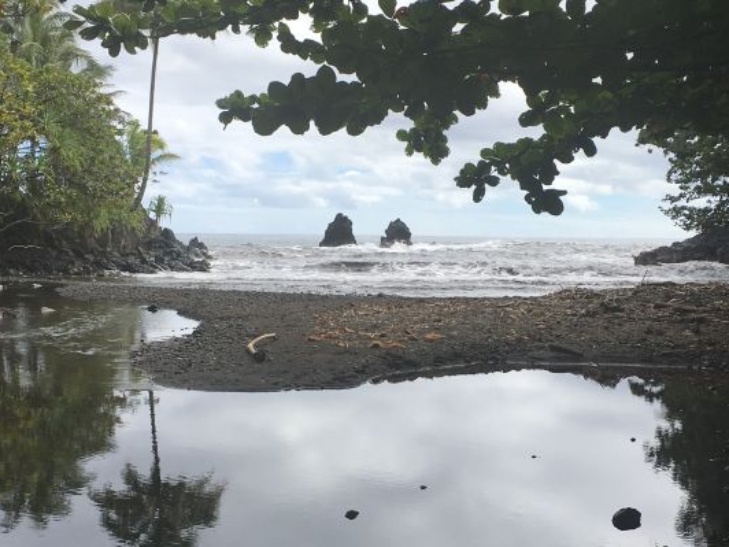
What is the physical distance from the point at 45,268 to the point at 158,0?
2747cm

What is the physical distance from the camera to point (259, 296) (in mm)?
18167

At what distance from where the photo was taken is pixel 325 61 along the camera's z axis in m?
3.44

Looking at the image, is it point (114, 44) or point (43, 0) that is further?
point (43, 0)

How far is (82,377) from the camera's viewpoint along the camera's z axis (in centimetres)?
870

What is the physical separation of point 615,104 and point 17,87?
23609 millimetres

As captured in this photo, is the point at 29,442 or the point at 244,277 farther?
the point at 244,277

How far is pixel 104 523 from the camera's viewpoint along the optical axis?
4404 millimetres

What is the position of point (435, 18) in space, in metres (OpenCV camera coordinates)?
(0.28, -1.02, 3.12)

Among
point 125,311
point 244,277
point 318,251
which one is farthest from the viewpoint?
point 318,251

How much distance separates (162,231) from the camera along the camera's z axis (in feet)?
132

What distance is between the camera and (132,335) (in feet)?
40.2

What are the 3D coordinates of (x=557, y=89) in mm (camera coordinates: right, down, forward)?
(907, -865, 3683)

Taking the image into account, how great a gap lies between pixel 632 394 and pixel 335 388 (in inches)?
120

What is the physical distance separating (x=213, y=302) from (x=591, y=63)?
14387 mm

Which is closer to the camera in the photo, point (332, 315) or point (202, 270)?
point (332, 315)

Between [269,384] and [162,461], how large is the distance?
270 centimetres

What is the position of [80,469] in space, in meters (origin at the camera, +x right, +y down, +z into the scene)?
(-1.95, 1.34, 5.36)

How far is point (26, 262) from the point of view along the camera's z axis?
28805 mm

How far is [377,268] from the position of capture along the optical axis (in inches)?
1351

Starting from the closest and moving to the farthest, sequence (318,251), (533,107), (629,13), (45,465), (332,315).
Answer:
(629,13) < (533,107) < (45,465) < (332,315) < (318,251)

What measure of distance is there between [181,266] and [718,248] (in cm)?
2220

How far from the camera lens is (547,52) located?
327 centimetres
